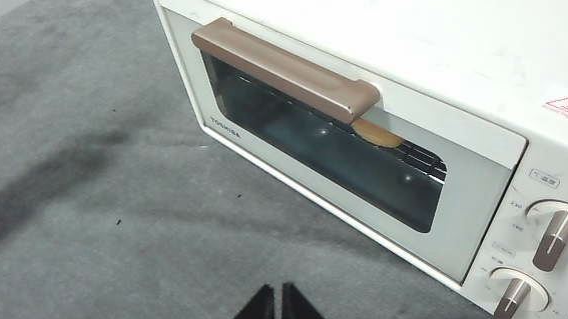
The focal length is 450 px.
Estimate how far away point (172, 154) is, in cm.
51.2
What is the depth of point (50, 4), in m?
0.751
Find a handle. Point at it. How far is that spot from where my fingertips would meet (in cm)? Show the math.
Where the fingertips would meet: at (279, 298), depth ≈ 12.3 cm
Handle: at (342, 97), depth ≈ 25.0 cm
Forward = object depth - fingertip depth = 25.0 - 12.3 = 12.7 cm
Right of the fingertips ≈ 3.6 cm
Down from the fingertips ≈ -8.1 cm
Distance = sqrt(forward^2 + right^2 + down^2) = sqrt(12.7^2 + 3.6^2 + (-8.1)^2) = 15.5 cm
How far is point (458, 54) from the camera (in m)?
0.239
